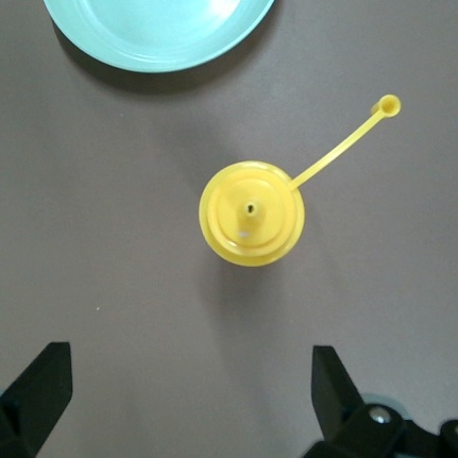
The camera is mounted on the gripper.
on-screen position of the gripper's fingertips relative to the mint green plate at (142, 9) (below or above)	below
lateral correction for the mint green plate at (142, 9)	5 centimeters to the left
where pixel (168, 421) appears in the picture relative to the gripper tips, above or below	below
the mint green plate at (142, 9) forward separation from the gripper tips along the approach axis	20 centimeters
